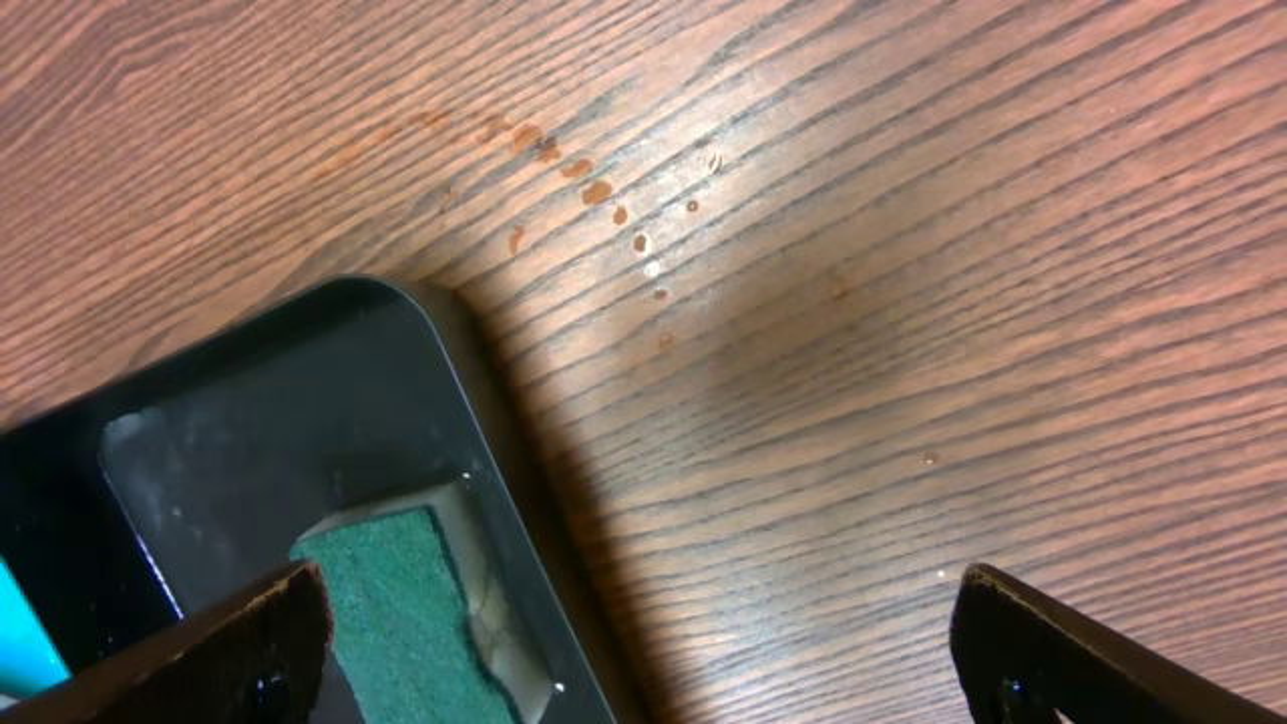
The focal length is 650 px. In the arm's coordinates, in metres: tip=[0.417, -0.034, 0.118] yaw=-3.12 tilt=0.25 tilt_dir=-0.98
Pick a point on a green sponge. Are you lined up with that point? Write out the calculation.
Green sponge: pixel (405, 650)
Spot straight below the gripper: (691, 384)
Error right in the image ~ -0.092 m
Error up in the image ~ -0.089 m
Image right, in the arm's axes = (cos(yaw), sin(yaw)) = (cos(-3.12), sin(-3.12)) = (-1.000, -0.022)
Image up, in the arm's axes = (-sin(yaw), cos(yaw)) = (0.022, -1.000)
Move = error right * image right + error up * image up = -0.092 * (-1.000, -0.022) + (-0.089) * (0.022, -1.000) = (0.090, 0.091) m
Target = tip + move = (0.417, -0.034) + (0.090, 0.091) = (0.507, 0.057) m
Length of the move = sqrt(0.090**2 + 0.091**2) = 0.128 m
Lined up (within 0.02 m)? 0.128 >= 0.02, so no
